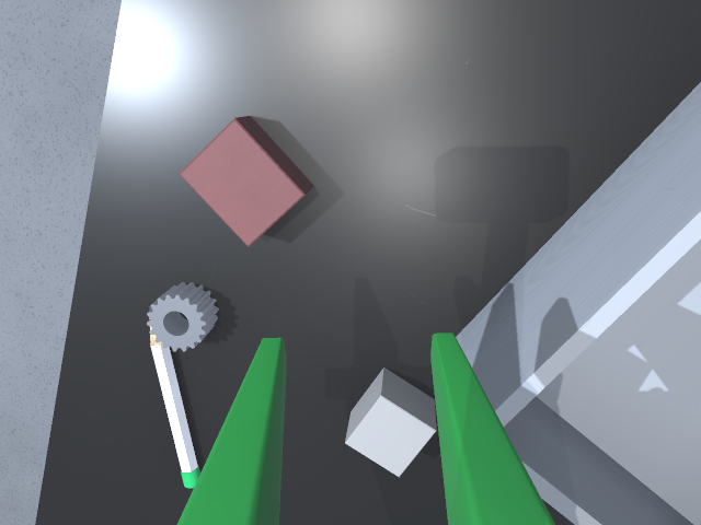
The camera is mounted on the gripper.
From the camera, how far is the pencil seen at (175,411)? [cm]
27.9

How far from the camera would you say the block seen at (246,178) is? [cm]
23.1

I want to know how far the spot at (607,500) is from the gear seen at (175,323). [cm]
18.3

